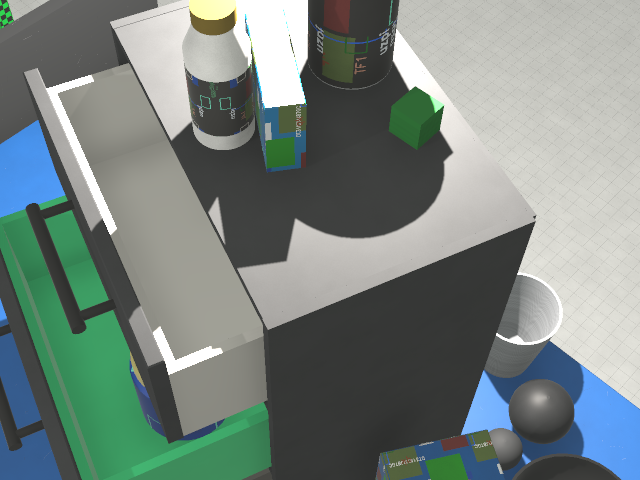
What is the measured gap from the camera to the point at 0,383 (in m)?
0.800

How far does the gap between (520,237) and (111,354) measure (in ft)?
1.368

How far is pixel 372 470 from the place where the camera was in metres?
0.919

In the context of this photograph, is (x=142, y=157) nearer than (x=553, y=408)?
Yes

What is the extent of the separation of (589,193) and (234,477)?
169.2 cm

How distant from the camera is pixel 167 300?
767mm

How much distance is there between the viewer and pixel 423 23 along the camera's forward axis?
2638 mm

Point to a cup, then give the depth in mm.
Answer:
[524,324], 1051 mm

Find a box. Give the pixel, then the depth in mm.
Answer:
(277, 91), 631 mm

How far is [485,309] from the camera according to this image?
73.7 centimetres

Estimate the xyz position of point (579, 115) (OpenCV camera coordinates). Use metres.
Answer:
(0.670, -0.322, 2.453)

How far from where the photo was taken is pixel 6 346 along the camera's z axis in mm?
1054

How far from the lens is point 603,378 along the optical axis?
6.638 ft

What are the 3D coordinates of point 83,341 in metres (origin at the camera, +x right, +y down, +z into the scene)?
(-0.223, 0.096, 0.895)

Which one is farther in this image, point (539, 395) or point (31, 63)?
point (31, 63)

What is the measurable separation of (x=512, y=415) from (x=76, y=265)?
1.534ft

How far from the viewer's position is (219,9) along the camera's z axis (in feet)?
1.974

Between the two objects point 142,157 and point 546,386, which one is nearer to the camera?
point 142,157

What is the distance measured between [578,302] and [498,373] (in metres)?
1.161
